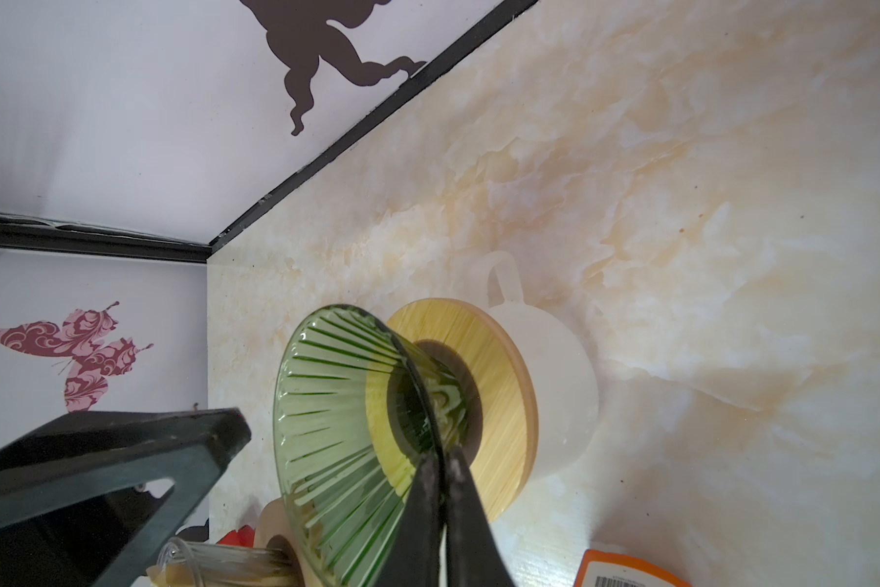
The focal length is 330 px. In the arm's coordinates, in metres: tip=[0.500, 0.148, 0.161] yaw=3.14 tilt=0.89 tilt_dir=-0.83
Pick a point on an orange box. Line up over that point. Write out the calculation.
Orange box: at (606, 569)
Where the gripper would land: (516, 427)
Gap right in the picture ≈ 0.008 m
Gap up in the picture ≈ -0.085 m
Picture right, in the arm's axes = (cos(yaw), sin(yaw)) = (cos(3.14), sin(3.14)) = (-1.000, 0.002)
Picture up, in the arm's axes = (-sin(yaw), cos(yaw)) = (-0.002, -1.000)
Move = gap right × picture right + gap up × picture up = 0.008 × (-1.000, 0.002) + (-0.085) × (-0.002, -1.000) = (-0.008, 0.085) m
New position = tip + move = (0.500, 0.148) + (-0.008, 0.085) = (0.492, 0.233) m
Distance to move = √((-0.008)² + 0.085²) = 0.085 m
Lined up before moving (within 0.02 m)? 0.085 ≥ 0.02, so no
